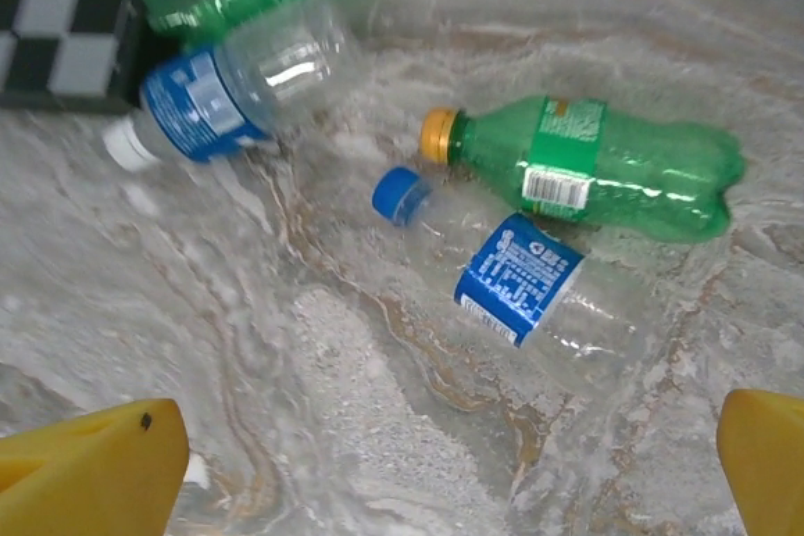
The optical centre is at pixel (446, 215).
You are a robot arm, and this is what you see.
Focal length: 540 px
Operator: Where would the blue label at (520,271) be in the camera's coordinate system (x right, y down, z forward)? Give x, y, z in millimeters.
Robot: (35, 26, 254)
